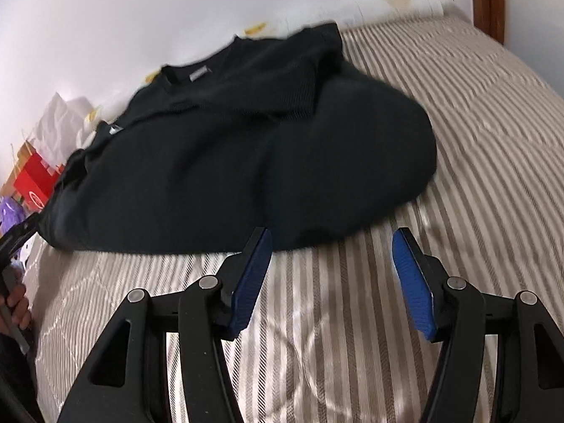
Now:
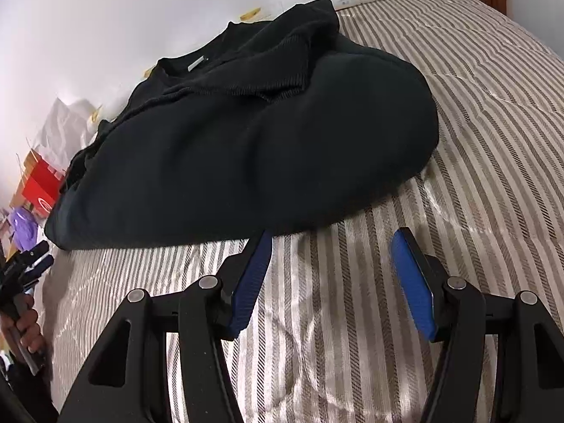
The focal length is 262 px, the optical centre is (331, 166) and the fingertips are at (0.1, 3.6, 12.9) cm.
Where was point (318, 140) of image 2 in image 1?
[325, 166]
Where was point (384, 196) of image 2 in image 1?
[382, 219]
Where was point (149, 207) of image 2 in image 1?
[154, 216]
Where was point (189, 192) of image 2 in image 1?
[196, 205]
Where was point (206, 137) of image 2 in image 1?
[216, 154]
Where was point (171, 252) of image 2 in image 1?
[171, 260]
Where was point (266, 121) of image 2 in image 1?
[274, 142]
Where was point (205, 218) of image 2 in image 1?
[210, 231]
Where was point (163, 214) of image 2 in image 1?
[168, 224]
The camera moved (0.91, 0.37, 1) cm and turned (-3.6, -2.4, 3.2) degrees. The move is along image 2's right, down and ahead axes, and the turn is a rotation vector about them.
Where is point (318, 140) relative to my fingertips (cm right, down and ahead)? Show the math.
Match in image 1: (325, 166)
Lens distortion: small
Without the rotation = (325, 166) rotated by (3.6, 2.4, -3.2) degrees = (336, 150)
Parallax in x = 336 - 318 = 18 px
Pixels from centre = 336 - 331 = 5 px
Depth = (focal length × move right - pixels from centre × move ahead) / parallax = (262 × 0.91 - 5 × 1) / 18 = (238.42 - 5) / 18 = 233.42 / 18 = 13.0 cm
Right of the camera = (x - centre x) × depth / focal length = (318 - 331) × 13.0 / 262 = -0.6 cm
Down from the camera = (y - centre y) × depth / focal length = (140 - 166) × 13.0 / 262 = -1.3 cm
From the fingertips = (right, down, depth) - fingertips = (-0.6, -1.3, 13.0) - (0.1, 3.6, 12.9) = (-0.7, -4.9, 0.1) cm
Is that point where the fingertips would close? no
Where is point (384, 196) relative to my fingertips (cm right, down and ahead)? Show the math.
Match in image 1: (382, 219)
Lens distortion: too large to triangulate
Depth ≈ 14.1 cm
Right of the camera = (x - centre x) × depth / focal length = (384 - 331) × 14.1 / 262 = 2.9 cm
Down from the camera = (y - centre y) × depth / focal length = (196 - 166) × 14.1 / 262 = 1.6 cm
From the fingertips = (right, down, depth) - fingertips = (2.9, 1.6, 14.1) - (0.1, 3.6, 12.9) = (2.8, -2.0, 1.2) cm
Is that point where the fingertips would close? no
